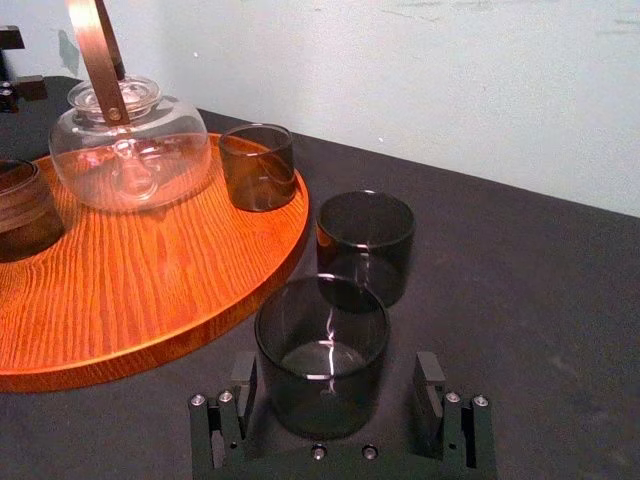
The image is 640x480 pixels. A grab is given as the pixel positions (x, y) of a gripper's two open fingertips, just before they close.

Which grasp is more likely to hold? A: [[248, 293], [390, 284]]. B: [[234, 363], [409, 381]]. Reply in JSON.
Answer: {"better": "B", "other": "misses"}

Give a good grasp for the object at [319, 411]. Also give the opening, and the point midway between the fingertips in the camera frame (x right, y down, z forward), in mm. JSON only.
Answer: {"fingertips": [[240, 359], [405, 355]], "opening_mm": 86, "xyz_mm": [0, 58, 206]}

